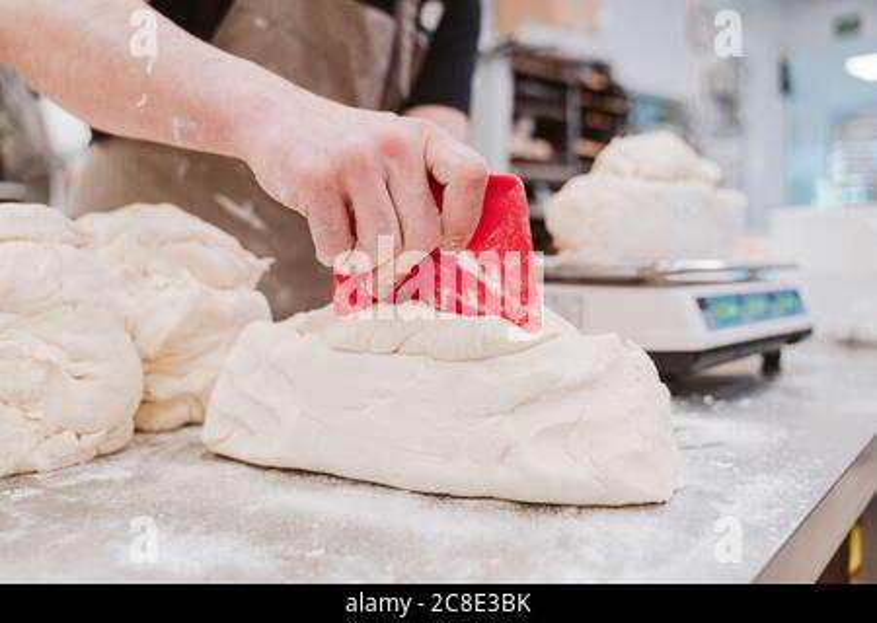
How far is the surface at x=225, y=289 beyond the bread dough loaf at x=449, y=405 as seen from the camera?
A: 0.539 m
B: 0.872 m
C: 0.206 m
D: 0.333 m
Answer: C: 0.206 m
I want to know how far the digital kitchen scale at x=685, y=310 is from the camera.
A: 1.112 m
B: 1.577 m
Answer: A: 1.112 m
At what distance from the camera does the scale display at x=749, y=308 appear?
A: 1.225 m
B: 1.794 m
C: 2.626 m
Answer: A: 1.225 m
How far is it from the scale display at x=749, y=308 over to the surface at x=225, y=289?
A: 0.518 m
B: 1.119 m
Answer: A: 0.518 m
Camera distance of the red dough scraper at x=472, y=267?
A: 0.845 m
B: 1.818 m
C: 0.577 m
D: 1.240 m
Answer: A: 0.845 m
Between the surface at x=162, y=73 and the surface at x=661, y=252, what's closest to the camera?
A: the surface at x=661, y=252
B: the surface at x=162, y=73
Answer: B: the surface at x=162, y=73
